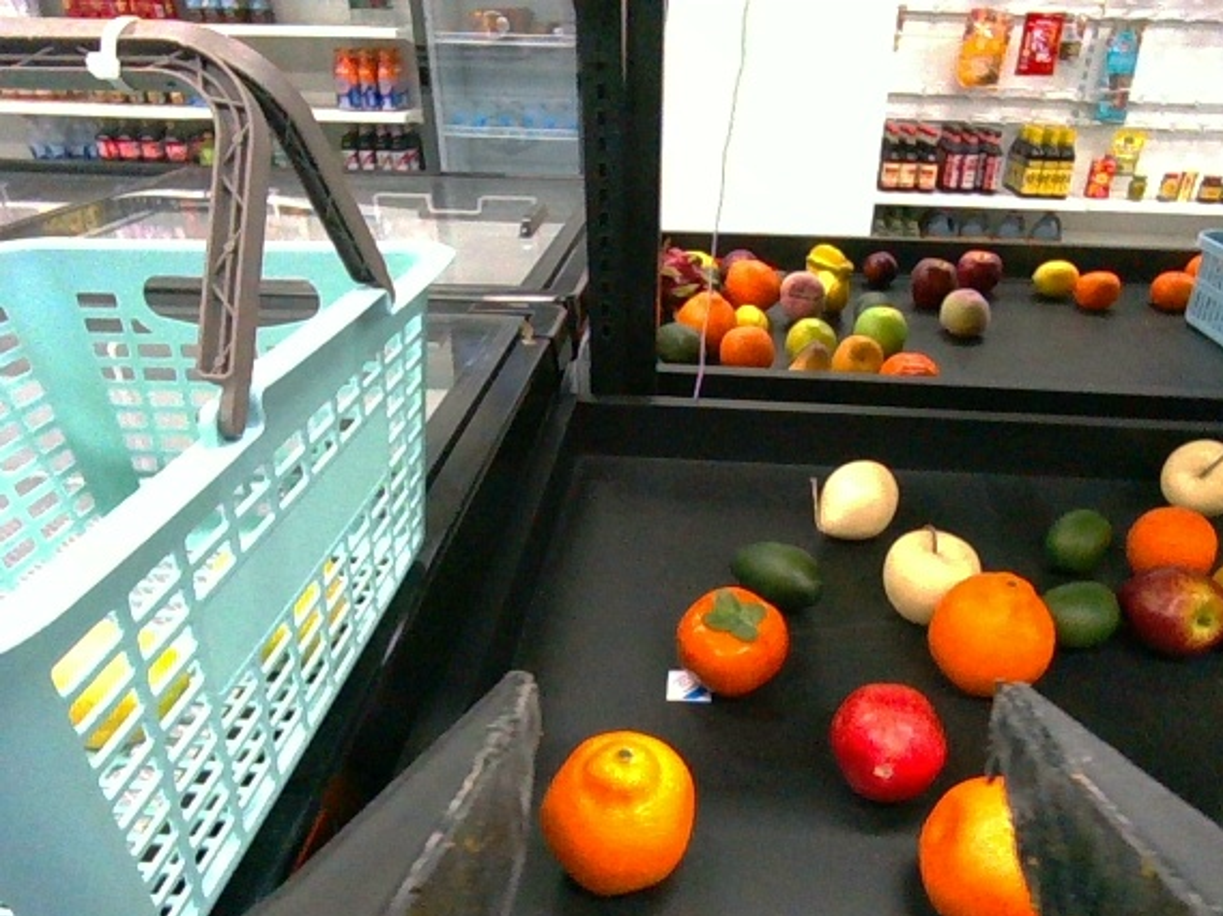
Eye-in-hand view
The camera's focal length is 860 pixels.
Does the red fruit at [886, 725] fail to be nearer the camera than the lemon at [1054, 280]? no
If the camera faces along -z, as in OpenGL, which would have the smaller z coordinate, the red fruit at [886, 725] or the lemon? the lemon
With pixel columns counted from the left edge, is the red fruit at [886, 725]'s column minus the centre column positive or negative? positive
